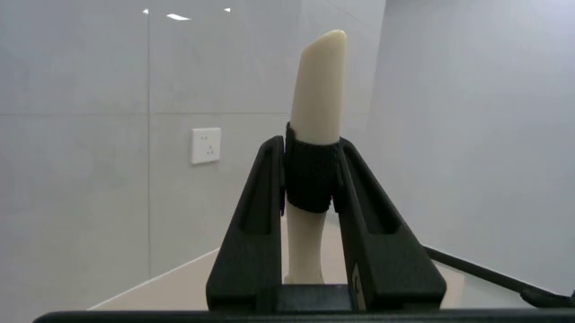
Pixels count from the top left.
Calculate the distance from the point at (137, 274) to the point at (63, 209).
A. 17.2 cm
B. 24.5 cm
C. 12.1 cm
B
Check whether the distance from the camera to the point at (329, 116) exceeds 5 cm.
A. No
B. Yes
B
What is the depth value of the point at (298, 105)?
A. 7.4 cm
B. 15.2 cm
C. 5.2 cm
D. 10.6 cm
D
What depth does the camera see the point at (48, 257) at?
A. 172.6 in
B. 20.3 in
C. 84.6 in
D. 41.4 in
B
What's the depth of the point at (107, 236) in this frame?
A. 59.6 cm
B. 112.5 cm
A
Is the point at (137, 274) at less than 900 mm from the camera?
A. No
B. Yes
B
